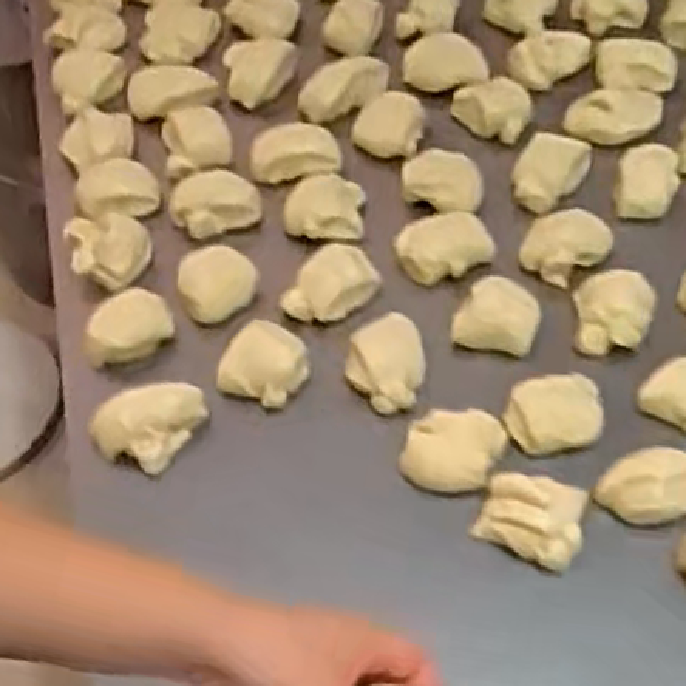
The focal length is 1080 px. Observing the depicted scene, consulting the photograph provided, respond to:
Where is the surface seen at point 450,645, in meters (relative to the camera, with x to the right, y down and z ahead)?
(0.068, 0.192, 0.664)

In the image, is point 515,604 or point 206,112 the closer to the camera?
point 515,604

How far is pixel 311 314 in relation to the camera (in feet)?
2.723

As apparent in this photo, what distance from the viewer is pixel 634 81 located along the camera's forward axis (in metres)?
0.993

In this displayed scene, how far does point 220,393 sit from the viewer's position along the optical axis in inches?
31.48

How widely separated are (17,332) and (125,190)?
1.043 metres

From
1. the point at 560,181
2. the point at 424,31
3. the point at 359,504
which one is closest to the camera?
the point at 359,504

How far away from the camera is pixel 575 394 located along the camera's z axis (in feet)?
2.441

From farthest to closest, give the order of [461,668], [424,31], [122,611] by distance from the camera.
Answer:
[424,31]
[461,668]
[122,611]

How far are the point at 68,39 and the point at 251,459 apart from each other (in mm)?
519

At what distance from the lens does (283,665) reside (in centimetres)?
51.8

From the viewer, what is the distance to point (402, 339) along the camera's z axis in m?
0.789

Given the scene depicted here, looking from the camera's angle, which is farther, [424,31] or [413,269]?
[424,31]

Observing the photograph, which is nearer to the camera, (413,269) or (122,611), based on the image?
(122,611)

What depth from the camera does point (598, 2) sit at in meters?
1.060

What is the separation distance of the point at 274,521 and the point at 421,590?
0.122m

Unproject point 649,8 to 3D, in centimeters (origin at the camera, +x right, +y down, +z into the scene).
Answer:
(28.8, -30.9, 104.9)

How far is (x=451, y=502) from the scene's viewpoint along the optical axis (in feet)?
2.403

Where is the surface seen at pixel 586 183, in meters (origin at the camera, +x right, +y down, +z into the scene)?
(0.208, -0.134, 0.937)

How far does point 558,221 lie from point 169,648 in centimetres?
49.7

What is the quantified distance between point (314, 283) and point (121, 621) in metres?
0.397

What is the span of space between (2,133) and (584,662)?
132.2 cm

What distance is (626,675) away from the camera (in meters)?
0.644
